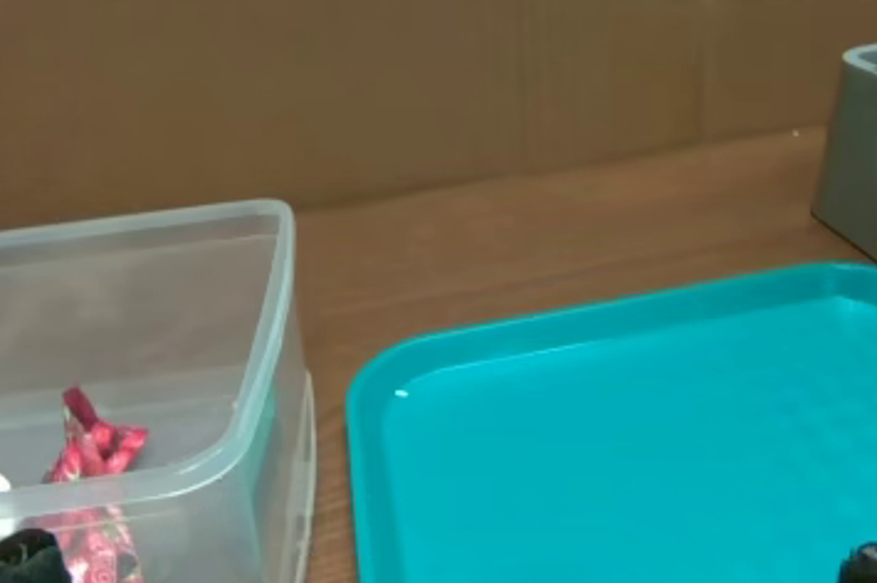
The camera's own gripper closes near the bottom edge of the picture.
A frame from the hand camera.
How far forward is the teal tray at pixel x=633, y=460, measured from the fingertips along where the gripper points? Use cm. 20.7 centimeters
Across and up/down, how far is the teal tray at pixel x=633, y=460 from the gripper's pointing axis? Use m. right by 0.076 meters and down by 0.145 meters
